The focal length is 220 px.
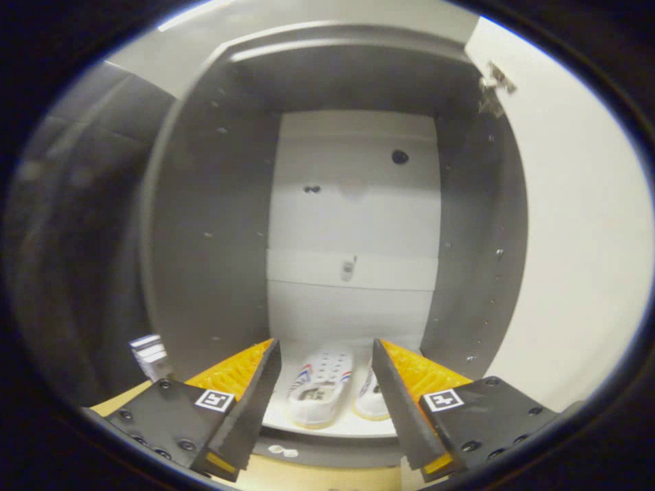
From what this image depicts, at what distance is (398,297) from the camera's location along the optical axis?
1.329 feet

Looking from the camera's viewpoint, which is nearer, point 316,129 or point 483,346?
point 483,346

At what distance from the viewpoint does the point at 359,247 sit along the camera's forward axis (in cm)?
41.3

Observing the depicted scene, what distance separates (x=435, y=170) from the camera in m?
0.379

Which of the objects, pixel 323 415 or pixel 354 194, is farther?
pixel 354 194

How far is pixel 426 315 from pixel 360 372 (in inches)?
7.17

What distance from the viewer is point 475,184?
0.243 meters

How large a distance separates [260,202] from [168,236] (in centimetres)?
22.0

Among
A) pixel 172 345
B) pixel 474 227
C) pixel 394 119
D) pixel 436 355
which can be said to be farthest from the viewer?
pixel 394 119

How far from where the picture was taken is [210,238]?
0.251m

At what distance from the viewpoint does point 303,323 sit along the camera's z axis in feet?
1.433

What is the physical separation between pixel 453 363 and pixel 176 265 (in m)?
0.381

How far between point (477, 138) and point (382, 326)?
0.417 m

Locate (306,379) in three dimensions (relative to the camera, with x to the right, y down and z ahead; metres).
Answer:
(-0.031, 0.211, 0.256)

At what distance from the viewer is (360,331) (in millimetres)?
419

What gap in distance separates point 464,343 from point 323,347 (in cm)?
27.9

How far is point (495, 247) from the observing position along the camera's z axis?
0.198 meters

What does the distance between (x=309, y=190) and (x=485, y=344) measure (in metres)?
0.405

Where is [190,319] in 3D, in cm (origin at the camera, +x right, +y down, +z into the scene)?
(-15.8, 9.4, 20.7)

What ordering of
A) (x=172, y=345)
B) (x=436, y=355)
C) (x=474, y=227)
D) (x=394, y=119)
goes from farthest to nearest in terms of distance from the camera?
(x=394, y=119) > (x=436, y=355) > (x=474, y=227) > (x=172, y=345)

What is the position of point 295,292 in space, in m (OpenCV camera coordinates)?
(-0.064, 0.108, 0.435)

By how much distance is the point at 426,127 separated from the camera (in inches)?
14.64

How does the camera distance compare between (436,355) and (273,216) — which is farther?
(273,216)
